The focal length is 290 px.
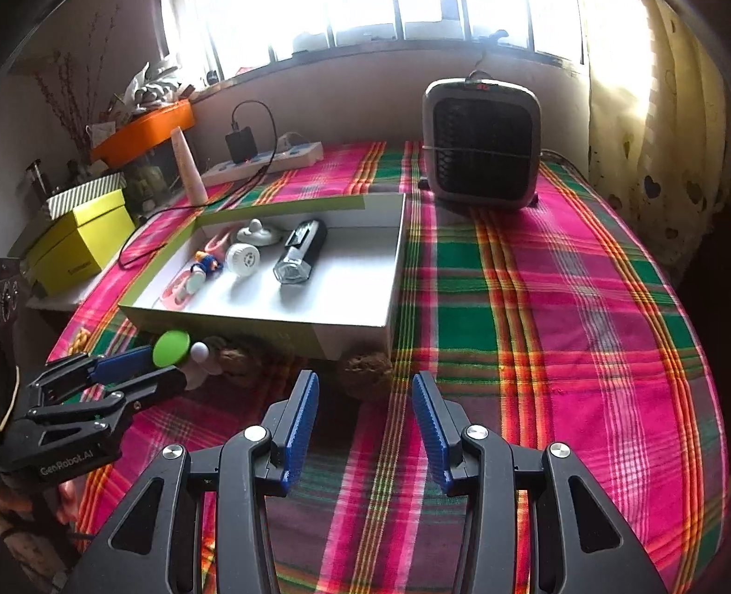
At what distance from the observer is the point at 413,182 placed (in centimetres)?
33.6

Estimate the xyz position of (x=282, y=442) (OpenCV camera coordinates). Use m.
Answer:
(-0.024, 0.042, 0.073)

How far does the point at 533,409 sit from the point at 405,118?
0.562 metres

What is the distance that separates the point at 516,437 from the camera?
0.117m

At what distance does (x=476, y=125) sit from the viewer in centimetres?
21.1

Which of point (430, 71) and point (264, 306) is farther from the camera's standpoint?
point (430, 71)

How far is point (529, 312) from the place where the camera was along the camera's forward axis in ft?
0.561

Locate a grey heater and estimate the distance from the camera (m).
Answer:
[481,144], 0.221 m

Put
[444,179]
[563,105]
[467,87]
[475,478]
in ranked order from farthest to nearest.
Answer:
[563,105], [444,179], [467,87], [475,478]

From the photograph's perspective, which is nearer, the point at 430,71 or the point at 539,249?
the point at 539,249

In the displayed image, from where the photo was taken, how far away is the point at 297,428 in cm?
8.1

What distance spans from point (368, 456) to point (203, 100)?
2.549 feet

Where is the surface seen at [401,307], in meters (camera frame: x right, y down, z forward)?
(0.024, 0.007, 0.190)

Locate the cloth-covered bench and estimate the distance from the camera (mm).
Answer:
[551,320], 163 mm

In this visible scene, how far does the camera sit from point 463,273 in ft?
0.675

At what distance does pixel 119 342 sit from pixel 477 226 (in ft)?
1.217

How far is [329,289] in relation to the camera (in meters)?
0.210

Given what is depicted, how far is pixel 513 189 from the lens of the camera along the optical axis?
0.775 ft

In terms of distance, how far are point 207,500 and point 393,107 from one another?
63.7 centimetres
